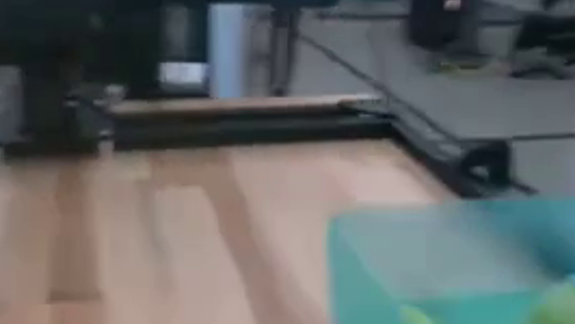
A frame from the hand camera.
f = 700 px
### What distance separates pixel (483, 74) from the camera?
Depth: 439.0 cm.

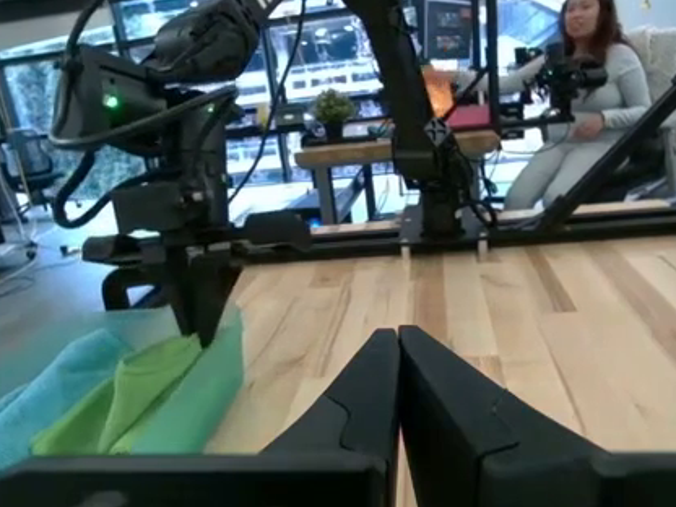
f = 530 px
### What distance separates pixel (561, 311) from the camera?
Depth: 53.9 cm.

